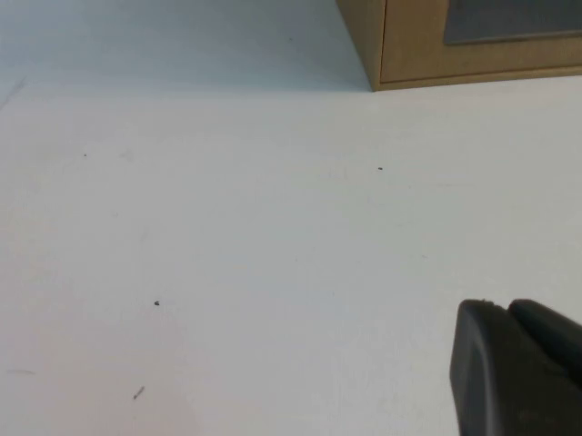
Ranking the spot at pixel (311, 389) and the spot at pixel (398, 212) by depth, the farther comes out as the spot at pixel (398, 212).
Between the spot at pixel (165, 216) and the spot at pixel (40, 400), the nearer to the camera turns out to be the spot at pixel (40, 400).
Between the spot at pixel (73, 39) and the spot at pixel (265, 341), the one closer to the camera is the spot at pixel (265, 341).
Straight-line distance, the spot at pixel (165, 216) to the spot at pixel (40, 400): 11.4 cm.
